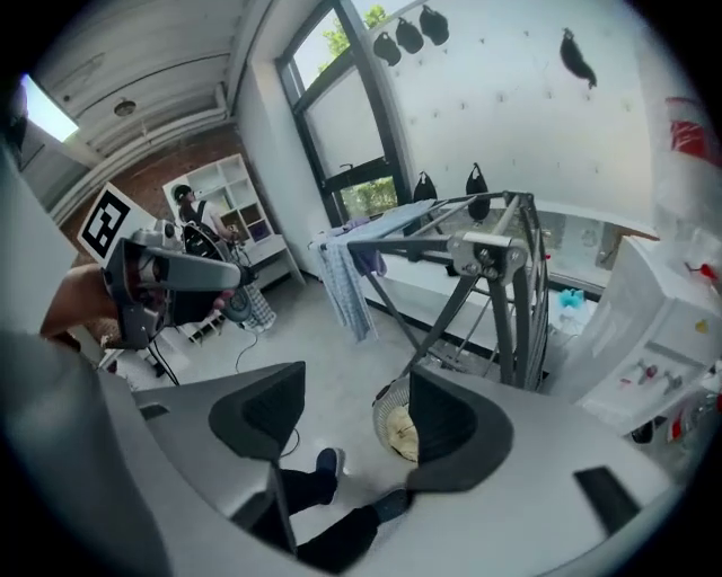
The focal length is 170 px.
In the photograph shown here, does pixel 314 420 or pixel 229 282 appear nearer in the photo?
pixel 229 282

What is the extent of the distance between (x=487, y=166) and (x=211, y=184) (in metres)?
2.624

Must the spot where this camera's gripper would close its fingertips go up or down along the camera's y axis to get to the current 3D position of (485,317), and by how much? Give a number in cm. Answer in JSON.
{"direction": "down", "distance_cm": 10.4}

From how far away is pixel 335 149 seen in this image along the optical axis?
1.180 metres

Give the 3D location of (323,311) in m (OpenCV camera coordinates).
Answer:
(-0.342, 0.268, 1.660)

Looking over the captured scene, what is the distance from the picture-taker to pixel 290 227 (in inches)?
76.73

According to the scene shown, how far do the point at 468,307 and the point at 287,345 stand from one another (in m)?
1.384

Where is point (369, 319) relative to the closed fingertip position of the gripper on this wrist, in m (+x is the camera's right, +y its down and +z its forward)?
(0.046, 0.065, 0.461)

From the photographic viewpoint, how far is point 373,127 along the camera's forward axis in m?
0.847

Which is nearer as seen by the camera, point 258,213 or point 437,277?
point 437,277

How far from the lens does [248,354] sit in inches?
54.66

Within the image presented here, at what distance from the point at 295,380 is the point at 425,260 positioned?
1.213 metres

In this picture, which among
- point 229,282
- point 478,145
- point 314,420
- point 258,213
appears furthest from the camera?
point 258,213

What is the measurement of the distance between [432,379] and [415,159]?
3.836 feet

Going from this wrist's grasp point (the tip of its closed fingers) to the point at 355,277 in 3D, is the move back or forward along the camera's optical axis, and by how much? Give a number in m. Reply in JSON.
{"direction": "forward", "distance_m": 0.371}

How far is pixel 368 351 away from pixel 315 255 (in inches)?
32.10

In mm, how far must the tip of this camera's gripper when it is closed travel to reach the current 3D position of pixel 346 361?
1109

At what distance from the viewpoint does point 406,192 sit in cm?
95.1

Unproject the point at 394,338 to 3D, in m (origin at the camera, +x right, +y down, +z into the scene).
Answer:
(0.257, 0.382, 1.159)

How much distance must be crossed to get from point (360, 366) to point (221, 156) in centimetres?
293.7

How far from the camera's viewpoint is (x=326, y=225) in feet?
5.620

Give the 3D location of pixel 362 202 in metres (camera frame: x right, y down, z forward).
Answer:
(0.043, -0.723, 1.413)

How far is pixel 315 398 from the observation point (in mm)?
923

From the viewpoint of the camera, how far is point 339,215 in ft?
5.689

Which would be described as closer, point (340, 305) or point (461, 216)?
point (340, 305)

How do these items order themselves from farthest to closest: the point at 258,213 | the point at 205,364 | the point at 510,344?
the point at 258,213 → the point at 205,364 → the point at 510,344

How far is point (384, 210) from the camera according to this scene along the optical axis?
1.283 metres
